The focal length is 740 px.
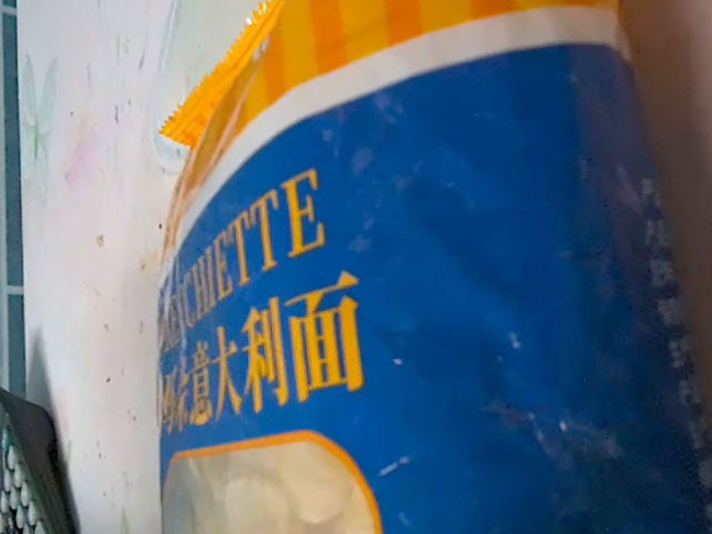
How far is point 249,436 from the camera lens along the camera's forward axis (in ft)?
0.405

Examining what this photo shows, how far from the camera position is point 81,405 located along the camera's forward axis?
449 mm

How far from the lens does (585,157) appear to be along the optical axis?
9.5 cm

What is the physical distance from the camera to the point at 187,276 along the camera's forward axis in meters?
0.152

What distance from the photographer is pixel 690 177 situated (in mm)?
120

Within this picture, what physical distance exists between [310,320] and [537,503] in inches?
1.60

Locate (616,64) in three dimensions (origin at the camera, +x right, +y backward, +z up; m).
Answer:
(0.037, -0.103, 0.026)

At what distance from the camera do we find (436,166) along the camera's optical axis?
0.321 ft

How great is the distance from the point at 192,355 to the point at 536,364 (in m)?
0.078

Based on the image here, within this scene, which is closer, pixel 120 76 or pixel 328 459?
pixel 328 459

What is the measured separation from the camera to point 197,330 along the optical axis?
145 mm

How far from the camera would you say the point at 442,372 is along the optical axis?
9.4cm

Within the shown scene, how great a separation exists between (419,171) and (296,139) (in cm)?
2.3

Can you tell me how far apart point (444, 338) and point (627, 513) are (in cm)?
3.1

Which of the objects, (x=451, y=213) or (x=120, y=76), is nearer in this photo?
(x=451, y=213)

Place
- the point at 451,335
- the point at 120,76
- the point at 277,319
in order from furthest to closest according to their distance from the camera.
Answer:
the point at 120,76
the point at 277,319
the point at 451,335

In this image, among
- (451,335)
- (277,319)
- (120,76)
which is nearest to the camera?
(451,335)

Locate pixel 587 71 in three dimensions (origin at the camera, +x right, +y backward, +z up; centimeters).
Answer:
(3.1, -9.7, 2.4)

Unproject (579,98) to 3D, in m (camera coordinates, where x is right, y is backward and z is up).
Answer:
(0.030, -0.096, 0.020)

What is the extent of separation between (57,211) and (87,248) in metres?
0.073

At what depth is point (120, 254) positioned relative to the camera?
39.1cm

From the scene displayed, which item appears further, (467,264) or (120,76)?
(120,76)
